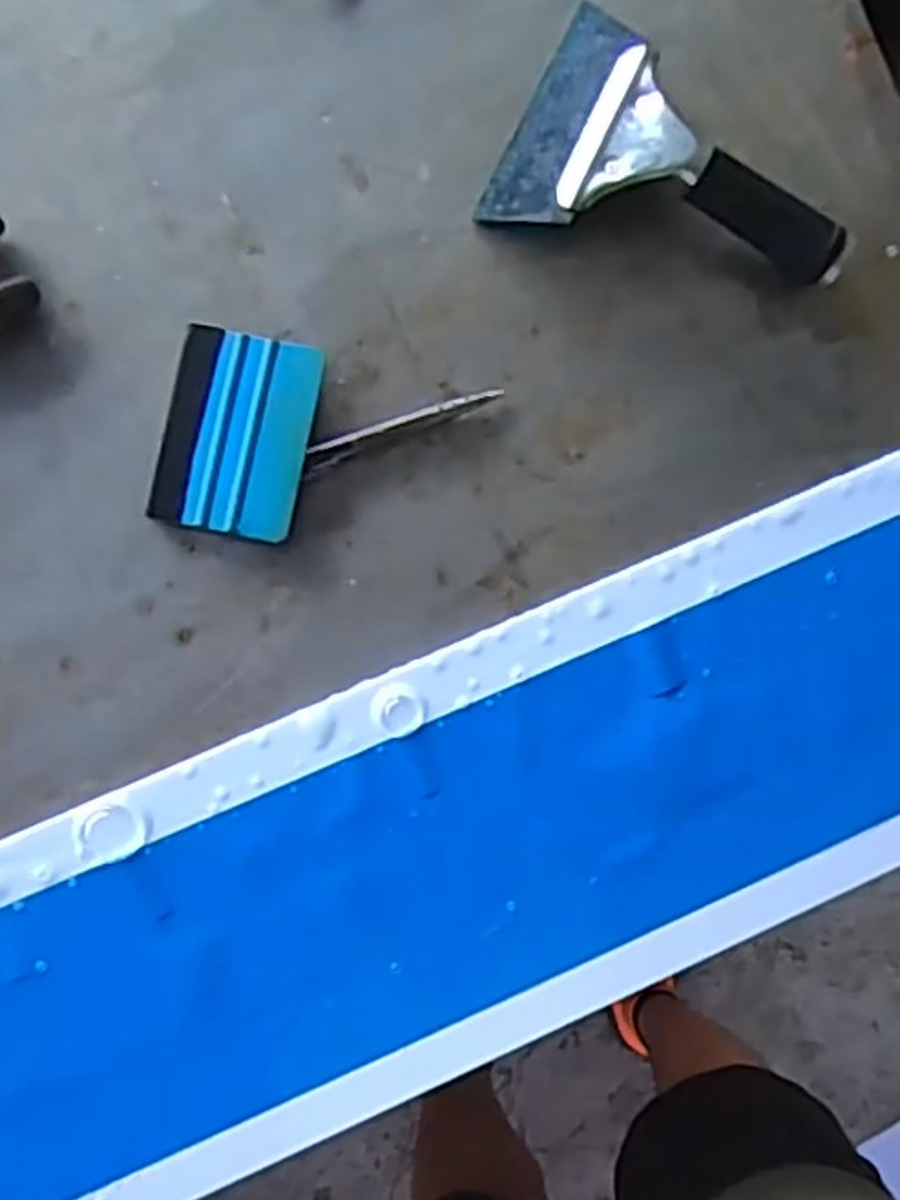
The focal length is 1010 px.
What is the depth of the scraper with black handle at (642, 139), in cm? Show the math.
Edges: (526, 109), (836, 269)
Physical span ~ 17.5 cm
Span in the image = sqrt((836 - 526)**2 + (269 - 109)**2) = 349 px
Distance = focal length * physical span / span in the image = 1010 * 17.5 / 349 = 50.6 cm
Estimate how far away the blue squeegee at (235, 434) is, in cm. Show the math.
Edges: (259, 335), (215, 534)
Physical span ~ 10.0 cm
Span in the image = sqrt((259 - 215)**2 + (534 - 335)**2) = 204 px
Distance = focal length * physical span / span in the image = 1010 * 10.0 / 204 = 49.5 cm
